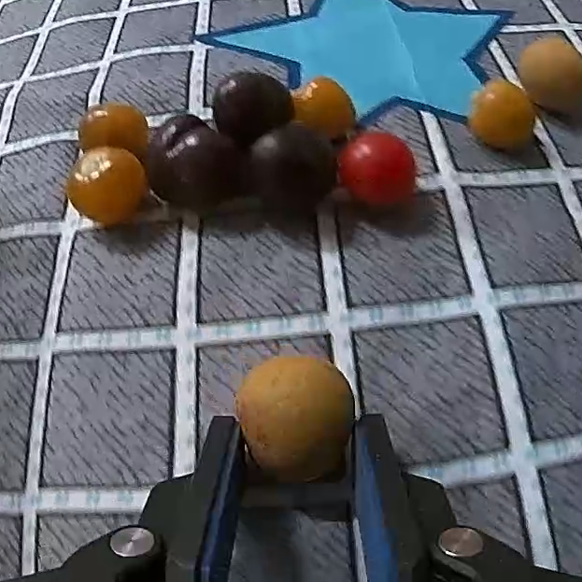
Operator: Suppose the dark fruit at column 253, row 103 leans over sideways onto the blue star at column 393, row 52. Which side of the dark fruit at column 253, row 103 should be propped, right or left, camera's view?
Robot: right
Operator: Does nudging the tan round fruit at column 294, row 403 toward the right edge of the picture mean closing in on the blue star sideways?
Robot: yes
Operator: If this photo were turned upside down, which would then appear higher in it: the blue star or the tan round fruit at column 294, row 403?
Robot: the tan round fruit
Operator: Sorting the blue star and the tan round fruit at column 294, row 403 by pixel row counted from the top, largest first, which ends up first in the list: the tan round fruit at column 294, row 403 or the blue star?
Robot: the tan round fruit
